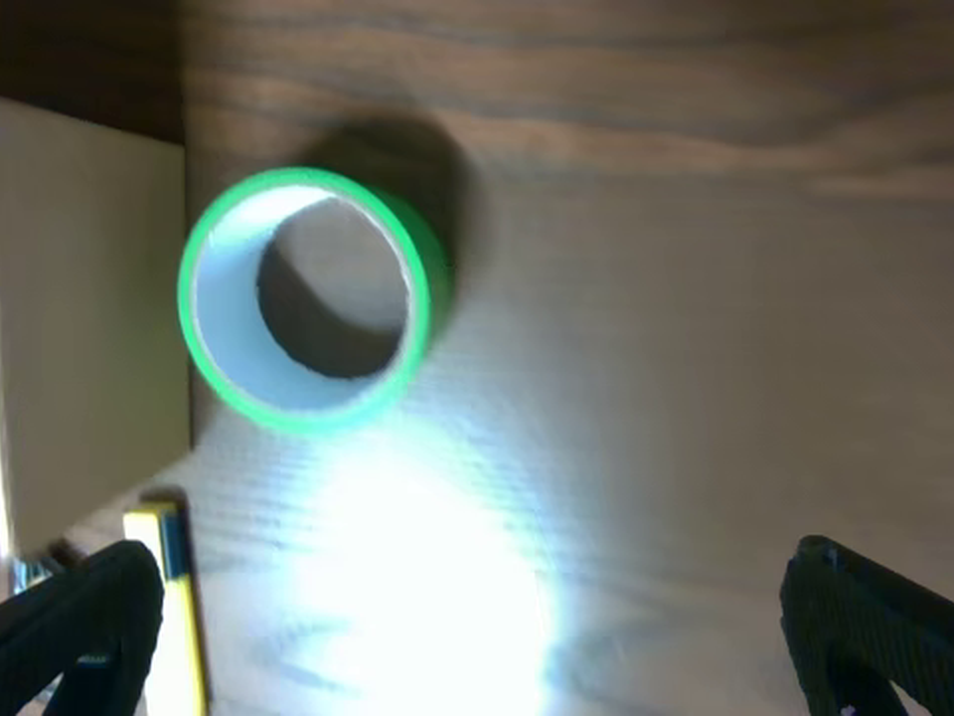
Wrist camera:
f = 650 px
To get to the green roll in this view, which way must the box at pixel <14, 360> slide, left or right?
Right.
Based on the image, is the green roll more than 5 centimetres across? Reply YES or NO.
YES.
